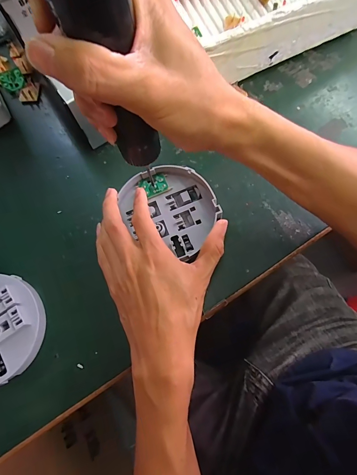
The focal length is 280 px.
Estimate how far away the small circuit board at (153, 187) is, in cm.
30.6
